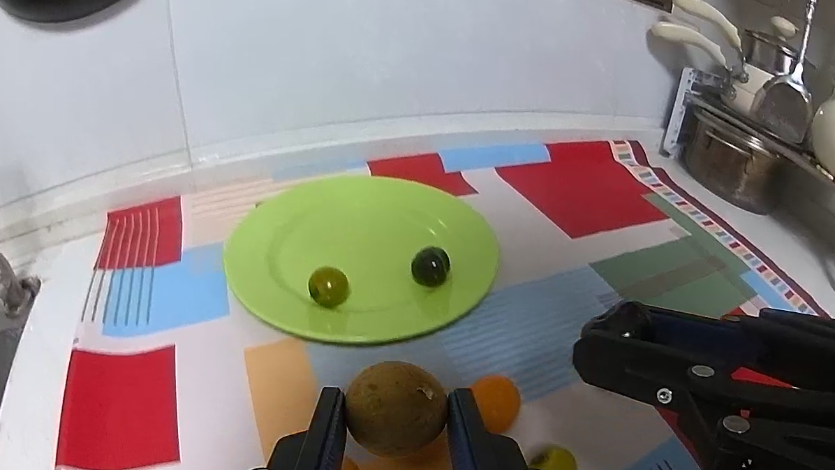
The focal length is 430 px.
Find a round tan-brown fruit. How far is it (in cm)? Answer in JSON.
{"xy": [398, 409], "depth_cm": 10.9}
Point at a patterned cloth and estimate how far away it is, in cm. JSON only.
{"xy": [122, 418], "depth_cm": 21.9}
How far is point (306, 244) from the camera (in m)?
0.355
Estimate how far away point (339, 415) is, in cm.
11.3
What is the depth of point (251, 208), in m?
0.404
